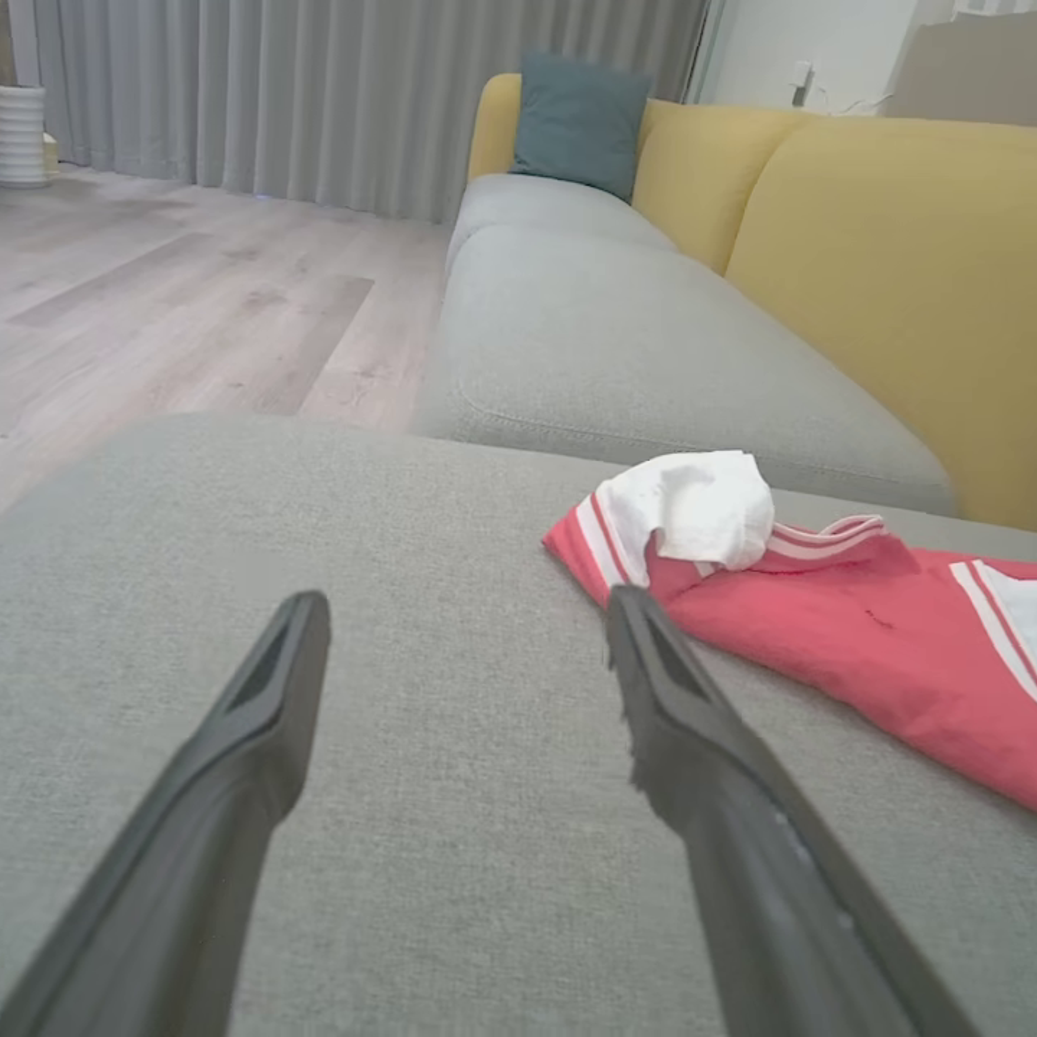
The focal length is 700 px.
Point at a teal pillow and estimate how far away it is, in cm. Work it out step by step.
Location: (584, 98)
Edge pixels: (520, 113), (636, 138)
Apparent size = sqrt((636 - 520)^2 + (138 - 113)^2) = 119 px
Physical size: about 42.5 cm
Depth = focal length * physical size / apparent size = 700 * 42.5 / 119 = 250.0 cm
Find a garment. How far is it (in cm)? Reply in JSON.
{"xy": [1018, 664], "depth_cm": 31.4}
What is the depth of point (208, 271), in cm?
215.3
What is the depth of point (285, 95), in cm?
323.6
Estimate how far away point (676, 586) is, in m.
0.336
